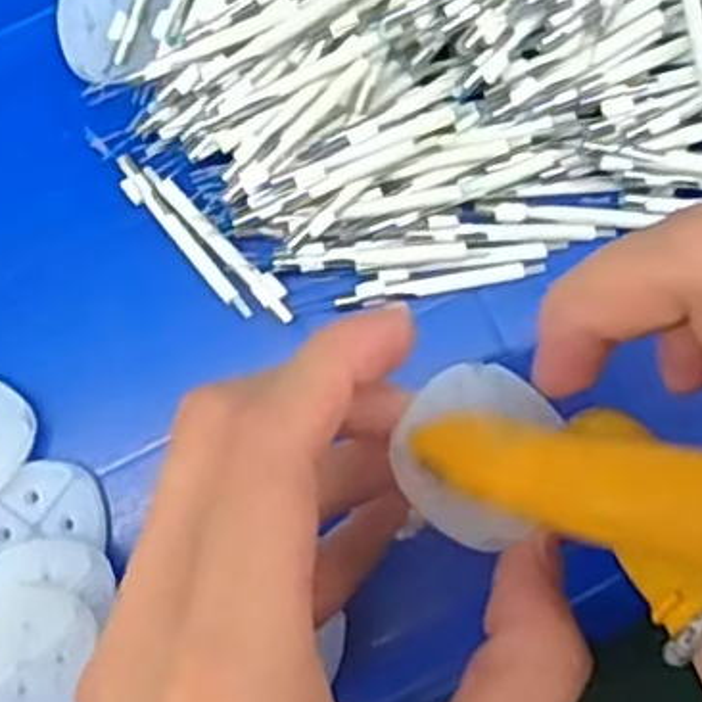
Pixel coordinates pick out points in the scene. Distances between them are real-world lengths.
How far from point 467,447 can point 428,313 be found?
10.8 cm

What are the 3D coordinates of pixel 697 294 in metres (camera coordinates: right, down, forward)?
(0.058, -0.010, 0.186)

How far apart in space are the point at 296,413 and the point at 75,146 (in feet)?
0.525

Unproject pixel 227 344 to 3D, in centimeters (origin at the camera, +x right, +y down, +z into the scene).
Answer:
(-3.5, -0.2, 31.1)

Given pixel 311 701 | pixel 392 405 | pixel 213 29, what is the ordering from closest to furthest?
pixel 311 701, pixel 392 405, pixel 213 29

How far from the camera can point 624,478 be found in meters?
0.195

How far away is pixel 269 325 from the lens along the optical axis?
1.014 ft

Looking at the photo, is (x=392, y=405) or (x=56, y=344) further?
(x=56, y=344)

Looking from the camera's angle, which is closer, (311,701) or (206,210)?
(311,701)

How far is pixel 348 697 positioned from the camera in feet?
0.969

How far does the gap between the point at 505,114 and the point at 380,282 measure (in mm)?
58

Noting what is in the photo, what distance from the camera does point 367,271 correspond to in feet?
1.008

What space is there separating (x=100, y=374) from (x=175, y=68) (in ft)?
0.296

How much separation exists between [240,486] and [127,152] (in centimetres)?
15.7

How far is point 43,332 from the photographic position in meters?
0.314

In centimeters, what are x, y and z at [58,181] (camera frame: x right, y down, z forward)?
(-8.6, -5.0, 31.6)

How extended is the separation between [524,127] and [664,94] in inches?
1.66

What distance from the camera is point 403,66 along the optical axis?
0.995ft

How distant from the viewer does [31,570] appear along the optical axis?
0.286 metres

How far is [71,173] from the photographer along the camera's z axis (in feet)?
1.035

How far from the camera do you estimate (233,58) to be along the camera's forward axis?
0.970 ft

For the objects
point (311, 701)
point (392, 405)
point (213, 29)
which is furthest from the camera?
point (213, 29)

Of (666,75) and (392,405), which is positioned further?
(666,75)
